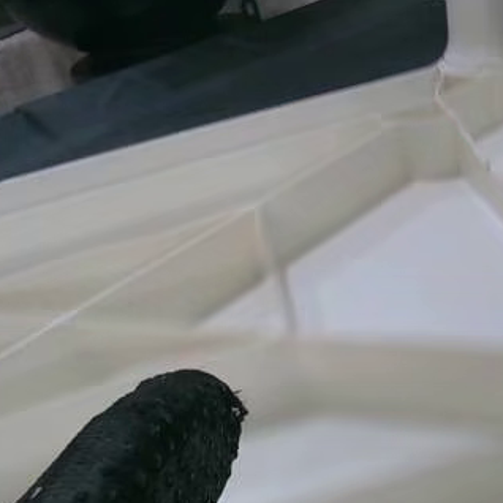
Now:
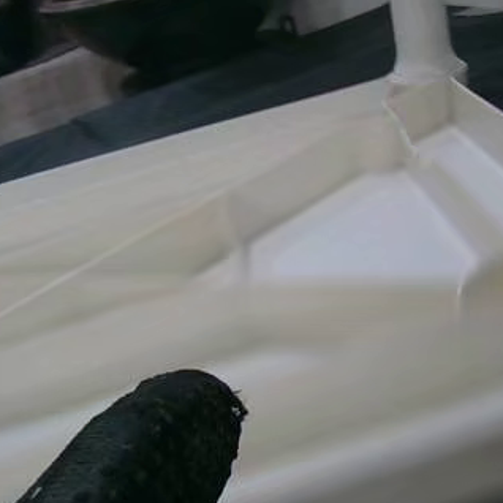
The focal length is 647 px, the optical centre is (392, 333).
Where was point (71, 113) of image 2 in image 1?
[20, 99]
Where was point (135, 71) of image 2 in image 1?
[86, 56]
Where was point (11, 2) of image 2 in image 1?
out of view
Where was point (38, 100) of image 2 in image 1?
out of view
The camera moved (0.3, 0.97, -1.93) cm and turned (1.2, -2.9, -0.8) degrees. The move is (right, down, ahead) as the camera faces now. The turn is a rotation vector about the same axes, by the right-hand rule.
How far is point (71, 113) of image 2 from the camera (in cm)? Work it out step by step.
In image 1: (20, 99)
Lens distortion: too large to triangulate
Depth ≈ 100.9 cm
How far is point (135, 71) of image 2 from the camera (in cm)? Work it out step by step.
In image 1: (86, 56)
Lens distortion: small
Without the rotation = (86, 56) rotated by (-1.2, 2.9, 0.8) degrees = (131, 74)
Parallax in x = 131 − 135 = -4 px, too small to triangulate
Depth ≈ 86.0 cm
